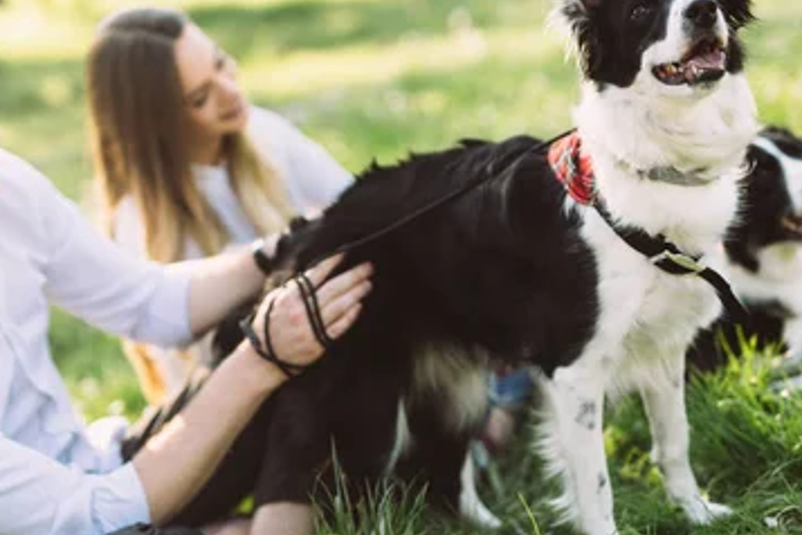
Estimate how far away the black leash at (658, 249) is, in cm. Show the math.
Endpoints: (590, 204), (742, 305)
Real size ≈ 42.3 cm
Size in pixels = √((742 - 590)² + (305 - 204)²) = 182 px
Focal length ≈ 1140 px
Depth = focal length · real size / size in pixels = 1140 · 42.3 / 182 = 265.0 cm
